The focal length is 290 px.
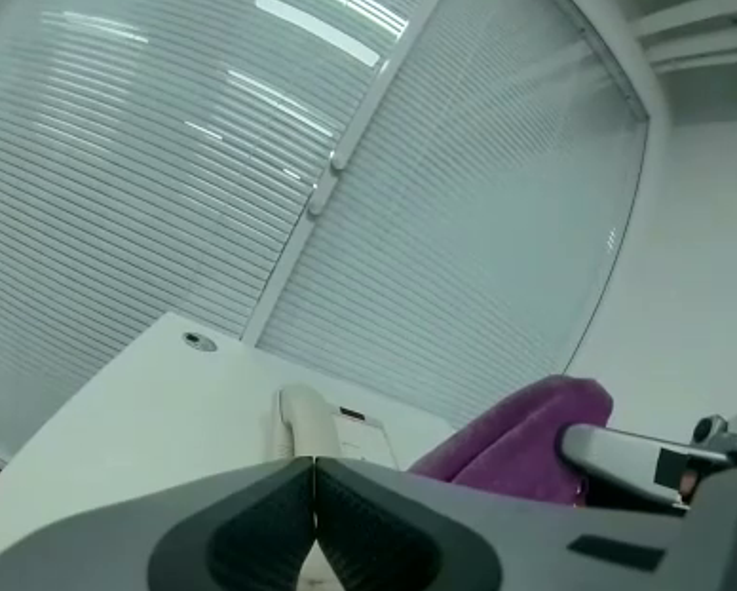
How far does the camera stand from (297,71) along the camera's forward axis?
0.53 m

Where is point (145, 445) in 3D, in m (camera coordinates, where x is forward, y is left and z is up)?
(0.198, 0.206, -0.141)

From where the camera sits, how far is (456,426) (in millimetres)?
883

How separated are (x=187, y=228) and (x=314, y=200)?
271 mm

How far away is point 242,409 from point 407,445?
340 millimetres

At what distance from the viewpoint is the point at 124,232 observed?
46.2 centimetres

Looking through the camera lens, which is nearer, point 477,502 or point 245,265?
point 477,502

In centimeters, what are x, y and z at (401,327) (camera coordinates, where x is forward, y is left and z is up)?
(74.0, -8.6, -8.2)

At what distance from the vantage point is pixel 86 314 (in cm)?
45.2

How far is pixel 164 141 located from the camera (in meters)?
0.46

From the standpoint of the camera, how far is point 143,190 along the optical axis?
1.520ft

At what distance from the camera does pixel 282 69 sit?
0.51 m

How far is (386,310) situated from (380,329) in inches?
1.98

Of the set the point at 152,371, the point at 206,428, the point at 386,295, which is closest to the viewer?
the point at 206,428

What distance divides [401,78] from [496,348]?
2.580 feet

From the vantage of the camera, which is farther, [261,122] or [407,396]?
[407,396]

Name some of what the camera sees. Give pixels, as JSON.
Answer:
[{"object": "telephone", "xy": [325, 428]}]

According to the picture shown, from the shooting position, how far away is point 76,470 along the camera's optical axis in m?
0.13
